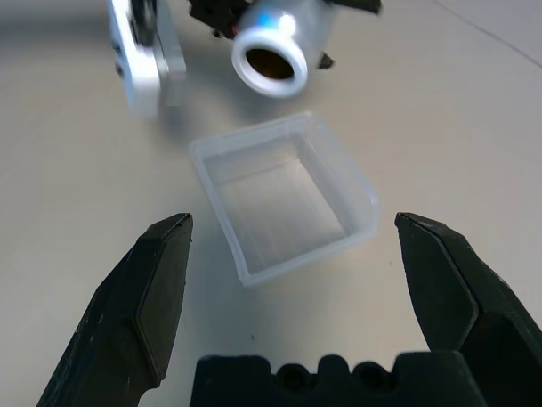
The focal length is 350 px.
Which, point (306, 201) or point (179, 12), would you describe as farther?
point (179, 12)

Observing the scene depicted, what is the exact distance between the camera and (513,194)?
0.298 metres

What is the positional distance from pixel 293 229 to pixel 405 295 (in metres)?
0.091

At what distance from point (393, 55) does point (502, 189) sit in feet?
0.672

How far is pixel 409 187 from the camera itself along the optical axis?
297 millimetres

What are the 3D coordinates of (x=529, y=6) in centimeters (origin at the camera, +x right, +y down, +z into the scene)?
(37.2, -28.3, 50.6)

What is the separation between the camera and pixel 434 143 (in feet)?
1.079

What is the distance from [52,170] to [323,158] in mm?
225

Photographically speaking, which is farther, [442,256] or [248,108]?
[248,108]

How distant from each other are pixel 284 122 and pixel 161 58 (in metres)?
0.117

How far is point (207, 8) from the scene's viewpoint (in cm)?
23.9

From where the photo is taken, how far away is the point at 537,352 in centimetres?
6.7

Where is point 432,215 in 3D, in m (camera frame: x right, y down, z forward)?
(0.130, 0.009, 0.282)

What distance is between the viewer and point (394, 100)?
0.364 meters

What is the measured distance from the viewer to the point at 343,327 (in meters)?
0.225

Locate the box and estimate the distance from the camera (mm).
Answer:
[284, 191], 286 mm

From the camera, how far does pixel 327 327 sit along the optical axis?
0.736 feet

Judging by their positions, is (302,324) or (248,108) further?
(248,108)
